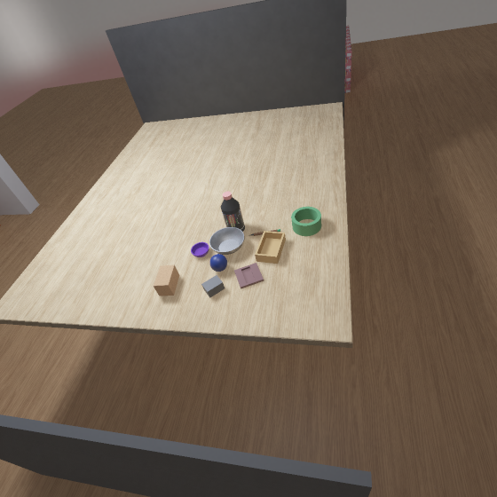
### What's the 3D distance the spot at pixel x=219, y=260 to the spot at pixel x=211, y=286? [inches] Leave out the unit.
3.5

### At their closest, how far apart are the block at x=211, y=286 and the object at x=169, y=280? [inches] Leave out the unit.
3.8

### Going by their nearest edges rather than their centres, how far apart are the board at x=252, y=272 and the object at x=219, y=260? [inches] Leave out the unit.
1.1

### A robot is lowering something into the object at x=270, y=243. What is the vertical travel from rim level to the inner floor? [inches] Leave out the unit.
1.1

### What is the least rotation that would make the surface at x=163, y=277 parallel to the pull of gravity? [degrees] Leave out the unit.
90

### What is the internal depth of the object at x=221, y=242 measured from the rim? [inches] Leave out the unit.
1.4

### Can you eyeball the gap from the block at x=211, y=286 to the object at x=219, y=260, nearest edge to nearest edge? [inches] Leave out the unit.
0.9

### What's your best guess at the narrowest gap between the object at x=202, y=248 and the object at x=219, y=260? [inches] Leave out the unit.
2.0

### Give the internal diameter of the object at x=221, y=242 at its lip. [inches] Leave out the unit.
4.5

